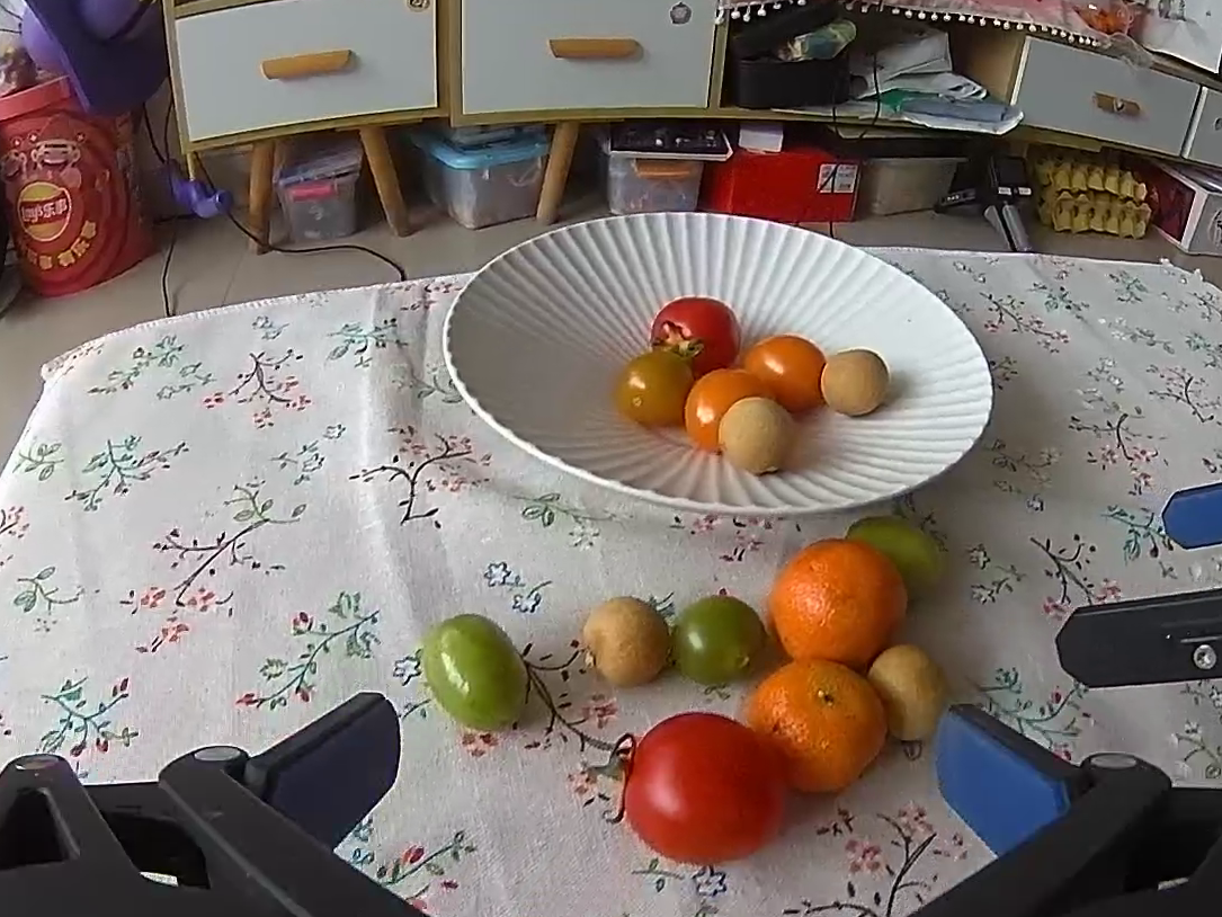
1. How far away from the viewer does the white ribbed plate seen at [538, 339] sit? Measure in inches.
12.8 in
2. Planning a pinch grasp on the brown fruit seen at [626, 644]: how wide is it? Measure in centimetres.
2.3 cm
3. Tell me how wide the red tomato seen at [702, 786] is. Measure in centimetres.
3.8 cm
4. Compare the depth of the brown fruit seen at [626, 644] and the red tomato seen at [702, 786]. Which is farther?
the brown fruit
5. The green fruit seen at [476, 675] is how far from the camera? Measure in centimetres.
21.7 cm
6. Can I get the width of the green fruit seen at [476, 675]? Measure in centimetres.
2.6 cm
